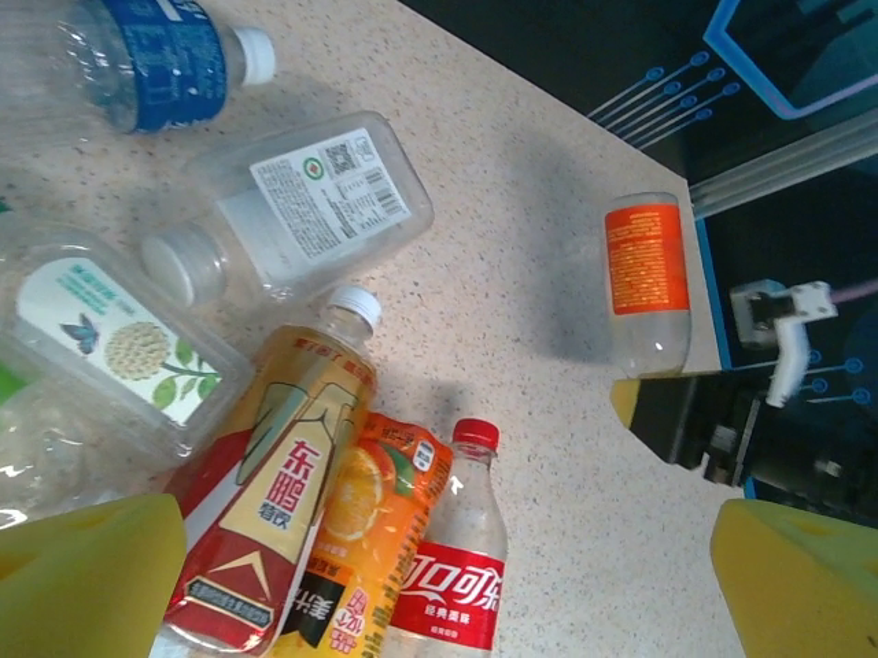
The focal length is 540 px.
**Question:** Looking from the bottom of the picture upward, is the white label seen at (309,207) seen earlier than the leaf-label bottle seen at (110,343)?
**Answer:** No

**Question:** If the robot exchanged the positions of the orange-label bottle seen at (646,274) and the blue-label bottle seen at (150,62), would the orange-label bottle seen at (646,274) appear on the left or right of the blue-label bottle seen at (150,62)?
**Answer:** Left

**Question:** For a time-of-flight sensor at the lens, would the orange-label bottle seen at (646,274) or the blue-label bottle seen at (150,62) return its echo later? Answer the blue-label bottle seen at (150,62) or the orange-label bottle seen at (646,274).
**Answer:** The orange-label bottle

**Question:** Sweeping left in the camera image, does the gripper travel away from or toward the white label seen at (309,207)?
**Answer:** Toward

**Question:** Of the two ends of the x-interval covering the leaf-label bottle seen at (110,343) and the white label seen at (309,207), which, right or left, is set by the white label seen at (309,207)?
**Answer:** Right

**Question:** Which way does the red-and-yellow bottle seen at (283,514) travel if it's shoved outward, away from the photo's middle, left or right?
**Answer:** Left

